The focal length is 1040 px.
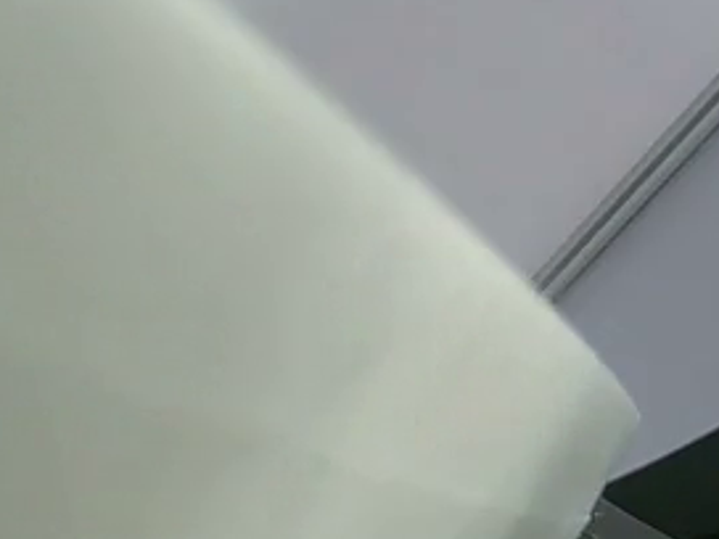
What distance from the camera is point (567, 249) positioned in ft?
3.340

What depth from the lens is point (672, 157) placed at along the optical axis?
96.9 centimetres

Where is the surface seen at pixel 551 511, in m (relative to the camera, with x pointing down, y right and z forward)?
(0.022, 0.017, 0.097)

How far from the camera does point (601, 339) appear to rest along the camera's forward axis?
998 millimetres

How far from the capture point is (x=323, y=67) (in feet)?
2.311

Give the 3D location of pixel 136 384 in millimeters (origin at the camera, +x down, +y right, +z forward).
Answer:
(6, -11, 53)

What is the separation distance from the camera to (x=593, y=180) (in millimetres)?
958

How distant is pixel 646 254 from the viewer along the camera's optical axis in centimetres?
98.7

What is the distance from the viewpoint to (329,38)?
2.264 ft

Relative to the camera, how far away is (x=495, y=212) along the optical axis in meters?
0.914

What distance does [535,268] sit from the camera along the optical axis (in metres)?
1.014

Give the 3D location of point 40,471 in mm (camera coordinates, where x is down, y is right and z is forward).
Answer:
(10, -16, 51)
